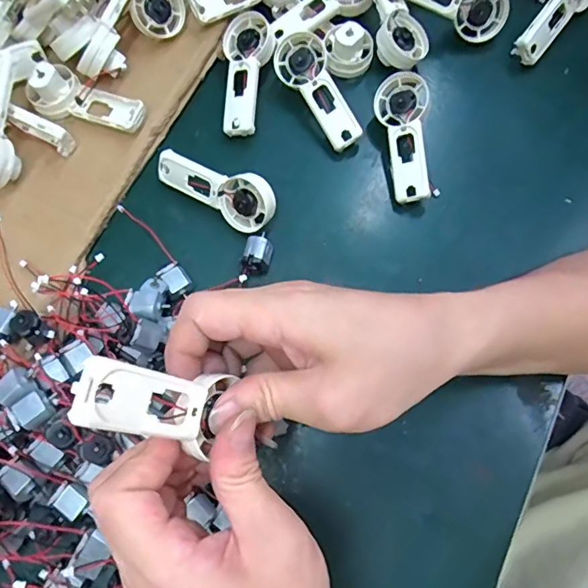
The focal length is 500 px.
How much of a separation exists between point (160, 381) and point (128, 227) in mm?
210

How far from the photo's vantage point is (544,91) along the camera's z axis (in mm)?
391

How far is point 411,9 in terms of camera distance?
38.0cm

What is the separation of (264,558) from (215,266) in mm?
211

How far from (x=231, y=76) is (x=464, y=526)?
0.358 metres

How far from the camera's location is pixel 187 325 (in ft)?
0.711

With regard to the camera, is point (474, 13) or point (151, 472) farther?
point (474, 13)

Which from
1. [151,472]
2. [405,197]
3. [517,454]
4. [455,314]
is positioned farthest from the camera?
[405,197]

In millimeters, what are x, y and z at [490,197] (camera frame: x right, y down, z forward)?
(147, -72, 371)

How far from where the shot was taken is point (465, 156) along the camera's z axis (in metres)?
0.372

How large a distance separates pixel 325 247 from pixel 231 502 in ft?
0.662

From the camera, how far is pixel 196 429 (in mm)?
209

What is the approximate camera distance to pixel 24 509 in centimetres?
29.7

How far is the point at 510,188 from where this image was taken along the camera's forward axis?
0.373 m

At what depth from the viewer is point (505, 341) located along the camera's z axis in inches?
8.96

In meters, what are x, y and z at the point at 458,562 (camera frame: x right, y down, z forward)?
(0.102, 0.167, 0.308)

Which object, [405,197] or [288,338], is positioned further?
[405,197]

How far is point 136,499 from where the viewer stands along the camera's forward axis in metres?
0.191

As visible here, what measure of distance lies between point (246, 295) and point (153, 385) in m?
0.055

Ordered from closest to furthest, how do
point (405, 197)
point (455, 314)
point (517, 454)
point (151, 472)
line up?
point (151, 472), point (455, 314), point (517, 454), point (405, 197)

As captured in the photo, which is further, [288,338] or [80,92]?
[80,92]

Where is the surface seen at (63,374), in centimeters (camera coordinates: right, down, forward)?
(-14.4, 5.0, 31.0)

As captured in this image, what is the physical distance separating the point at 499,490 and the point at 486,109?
275 millimetres
